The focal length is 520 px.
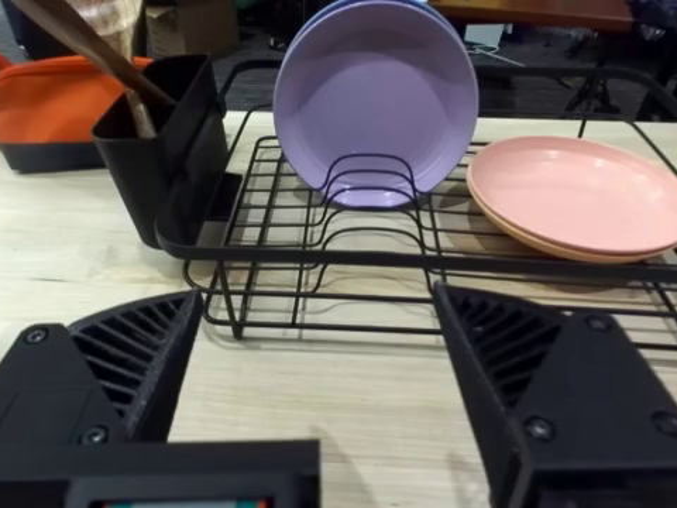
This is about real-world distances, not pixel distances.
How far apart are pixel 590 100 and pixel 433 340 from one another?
2329mm

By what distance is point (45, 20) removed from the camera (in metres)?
0.291

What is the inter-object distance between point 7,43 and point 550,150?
4050 millimetres

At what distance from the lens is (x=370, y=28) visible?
43.0cm

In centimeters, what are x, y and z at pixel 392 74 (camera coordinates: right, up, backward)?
(4.7, 15.8, -45.2)

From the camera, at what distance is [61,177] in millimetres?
521

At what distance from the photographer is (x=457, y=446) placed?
311mm

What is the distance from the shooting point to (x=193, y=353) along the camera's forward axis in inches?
13.99

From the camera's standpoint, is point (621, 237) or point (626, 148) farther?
point (626, 148)

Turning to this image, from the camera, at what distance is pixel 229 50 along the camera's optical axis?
311.3cm

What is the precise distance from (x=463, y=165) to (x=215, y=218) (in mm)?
275

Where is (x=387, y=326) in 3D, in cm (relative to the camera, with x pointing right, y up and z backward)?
(3.5, -5.3, -38.1)

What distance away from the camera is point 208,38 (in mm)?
2872

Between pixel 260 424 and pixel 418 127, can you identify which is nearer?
pixel 260 424

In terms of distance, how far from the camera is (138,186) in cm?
34.5

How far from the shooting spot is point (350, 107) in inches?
18.24

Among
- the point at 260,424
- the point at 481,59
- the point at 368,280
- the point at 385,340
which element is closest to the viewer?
the point at 260,424

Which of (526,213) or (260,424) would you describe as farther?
(526,213)

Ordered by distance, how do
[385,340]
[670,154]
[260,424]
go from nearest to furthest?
[260,424] → [385,340] → [670,154]

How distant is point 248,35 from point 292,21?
31.4 centimetres

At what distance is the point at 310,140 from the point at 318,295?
0.562 ft

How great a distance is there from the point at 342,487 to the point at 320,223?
0.781 ft

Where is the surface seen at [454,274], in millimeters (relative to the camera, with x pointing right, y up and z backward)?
(93, -16, -421)
